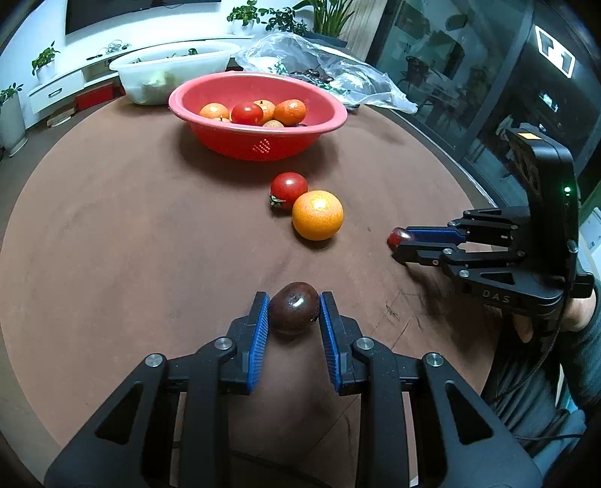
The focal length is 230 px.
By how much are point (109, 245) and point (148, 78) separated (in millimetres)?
255

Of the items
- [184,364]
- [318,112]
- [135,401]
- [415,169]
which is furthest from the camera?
[415,169]

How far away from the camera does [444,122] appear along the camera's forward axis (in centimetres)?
173.8

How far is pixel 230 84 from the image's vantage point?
0.26 meters

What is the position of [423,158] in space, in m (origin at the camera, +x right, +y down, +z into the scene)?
(0.231, -0.147, 0.348)

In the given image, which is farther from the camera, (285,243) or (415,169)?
(415,169)

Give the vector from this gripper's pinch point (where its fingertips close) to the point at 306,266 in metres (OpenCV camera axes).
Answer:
(0.010, -0.016, 0.037)

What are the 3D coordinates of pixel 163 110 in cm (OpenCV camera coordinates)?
(-19.3, -19.4, 26.6)

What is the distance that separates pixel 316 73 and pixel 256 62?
0.16m

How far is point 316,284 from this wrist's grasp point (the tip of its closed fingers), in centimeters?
3.4

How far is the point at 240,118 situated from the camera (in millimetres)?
205

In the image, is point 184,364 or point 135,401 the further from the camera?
point 184,364

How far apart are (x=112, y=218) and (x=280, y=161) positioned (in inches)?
6.88

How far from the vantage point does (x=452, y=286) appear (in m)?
0.19

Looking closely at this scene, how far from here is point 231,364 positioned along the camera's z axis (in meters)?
0.07

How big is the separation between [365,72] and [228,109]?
0.27 meters

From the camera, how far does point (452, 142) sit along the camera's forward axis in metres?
1.73

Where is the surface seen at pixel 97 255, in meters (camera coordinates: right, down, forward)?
(-0.149, 0.011, 0.130)

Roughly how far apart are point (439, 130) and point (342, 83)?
2.20m

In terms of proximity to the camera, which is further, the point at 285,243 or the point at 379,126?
the point at 379,126

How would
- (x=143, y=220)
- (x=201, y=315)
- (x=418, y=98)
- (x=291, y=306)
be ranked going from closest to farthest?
(x=291, y=306), (x=201, y=315), (x=143, y=220), (x=418, y=98)

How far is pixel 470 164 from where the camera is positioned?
159.2 cm

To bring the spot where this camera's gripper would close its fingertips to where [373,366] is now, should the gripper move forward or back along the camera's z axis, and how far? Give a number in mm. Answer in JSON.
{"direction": "back", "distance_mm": 64}

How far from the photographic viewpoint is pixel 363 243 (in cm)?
19.3

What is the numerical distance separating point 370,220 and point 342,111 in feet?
0.41

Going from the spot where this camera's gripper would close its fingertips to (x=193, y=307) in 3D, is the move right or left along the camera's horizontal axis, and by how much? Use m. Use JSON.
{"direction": "left", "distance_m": 0.062}

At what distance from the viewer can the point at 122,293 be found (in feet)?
0.40
